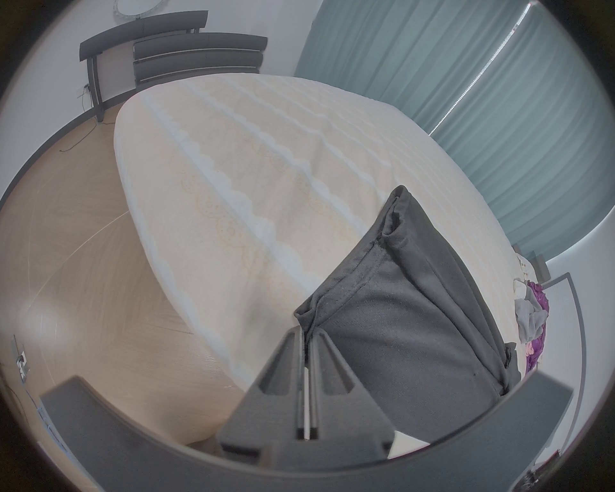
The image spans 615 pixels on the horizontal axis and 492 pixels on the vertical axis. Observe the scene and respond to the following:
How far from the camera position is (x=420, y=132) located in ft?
2.30

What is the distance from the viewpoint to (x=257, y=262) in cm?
10.7

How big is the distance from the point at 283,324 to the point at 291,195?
102 millimetres

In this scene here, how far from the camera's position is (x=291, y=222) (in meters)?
0.13

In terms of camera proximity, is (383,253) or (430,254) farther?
(430,254)

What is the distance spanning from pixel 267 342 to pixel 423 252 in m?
0.17

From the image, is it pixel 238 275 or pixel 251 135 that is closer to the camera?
pixel 238 275

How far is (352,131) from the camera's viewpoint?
0.876 ft

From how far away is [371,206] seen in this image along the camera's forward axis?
0.17 metres

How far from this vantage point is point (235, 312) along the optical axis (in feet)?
0.30

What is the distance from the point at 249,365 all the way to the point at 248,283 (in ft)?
0.17

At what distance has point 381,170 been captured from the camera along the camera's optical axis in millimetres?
224

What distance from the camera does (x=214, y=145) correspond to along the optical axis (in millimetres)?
137

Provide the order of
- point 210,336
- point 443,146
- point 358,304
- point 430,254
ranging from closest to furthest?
point 210,336 < point 358,304 < point 430,254 < point 443,146

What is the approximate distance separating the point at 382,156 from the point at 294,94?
0.23m

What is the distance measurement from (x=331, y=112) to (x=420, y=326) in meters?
0.40

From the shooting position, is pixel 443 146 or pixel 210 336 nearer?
pixel 210 336

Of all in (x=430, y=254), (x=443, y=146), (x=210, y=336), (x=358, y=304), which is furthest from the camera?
(x=443, y=146)

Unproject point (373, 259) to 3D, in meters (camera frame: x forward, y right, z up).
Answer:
(0.136, 0.057, -0.011)

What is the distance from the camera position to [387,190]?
0.670 ft

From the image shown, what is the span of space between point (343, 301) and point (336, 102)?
0.49 m

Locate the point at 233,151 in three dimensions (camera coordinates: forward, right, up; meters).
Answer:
(0.141, -0.072, 0.093)

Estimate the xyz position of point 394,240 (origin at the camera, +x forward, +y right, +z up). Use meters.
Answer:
(0.144, 0.081, 0.005)
